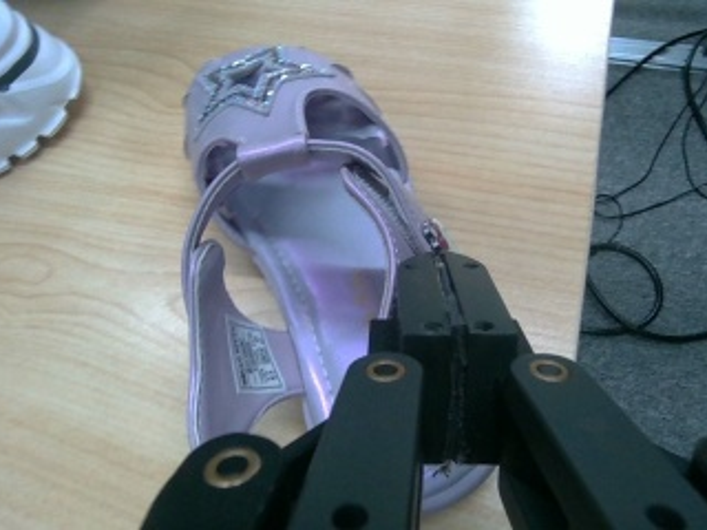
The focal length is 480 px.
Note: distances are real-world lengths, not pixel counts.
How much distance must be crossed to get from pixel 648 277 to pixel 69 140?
0.861 meters

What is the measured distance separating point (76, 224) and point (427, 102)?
0.510ft

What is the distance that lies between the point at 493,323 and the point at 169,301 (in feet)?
0.433

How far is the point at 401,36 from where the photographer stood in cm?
23.9

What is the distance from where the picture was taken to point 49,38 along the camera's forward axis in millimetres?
233

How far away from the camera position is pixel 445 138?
19.8cm

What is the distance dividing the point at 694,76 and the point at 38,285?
1.280 metres

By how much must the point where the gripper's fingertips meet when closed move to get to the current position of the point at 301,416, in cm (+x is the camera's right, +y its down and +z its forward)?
(-3.4, 3.7, 2.8)

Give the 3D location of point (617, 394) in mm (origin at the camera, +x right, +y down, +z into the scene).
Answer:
(414, 203, 716)

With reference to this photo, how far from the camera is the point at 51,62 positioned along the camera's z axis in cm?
22.7

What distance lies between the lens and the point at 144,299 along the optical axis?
0.589 feet

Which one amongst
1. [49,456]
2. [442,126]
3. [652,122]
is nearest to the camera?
[49,456]

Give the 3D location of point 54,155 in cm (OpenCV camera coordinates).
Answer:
(-13.5, -5.0, 23.0)

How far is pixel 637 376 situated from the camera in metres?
0.721

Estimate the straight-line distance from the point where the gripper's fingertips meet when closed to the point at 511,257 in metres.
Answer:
0.065

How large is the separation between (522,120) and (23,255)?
8.21 inches

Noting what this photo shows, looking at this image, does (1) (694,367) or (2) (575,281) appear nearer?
(2) (575,281)

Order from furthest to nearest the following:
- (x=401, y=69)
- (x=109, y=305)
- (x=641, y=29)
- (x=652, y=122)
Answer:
(x=641, y=29)
(x=652, y=122)
(x=401, y=69)
(x=109, y=305)

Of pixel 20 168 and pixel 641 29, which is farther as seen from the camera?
pixel 641 29

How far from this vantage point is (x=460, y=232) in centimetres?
17.2

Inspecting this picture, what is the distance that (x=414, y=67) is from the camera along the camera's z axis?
0.225 meters

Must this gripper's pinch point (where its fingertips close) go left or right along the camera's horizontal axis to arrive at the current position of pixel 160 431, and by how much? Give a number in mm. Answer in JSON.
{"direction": "left", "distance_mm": 78}

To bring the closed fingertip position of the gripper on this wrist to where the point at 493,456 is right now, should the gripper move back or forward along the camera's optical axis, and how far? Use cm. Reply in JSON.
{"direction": "back", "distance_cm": 3.4}

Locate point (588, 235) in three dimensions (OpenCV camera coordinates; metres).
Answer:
(0.084, -0.011, 0.164)

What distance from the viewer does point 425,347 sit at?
3.08 inches

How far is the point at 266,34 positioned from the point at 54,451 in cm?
21.1

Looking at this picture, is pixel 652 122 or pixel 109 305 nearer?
pixel 109 305
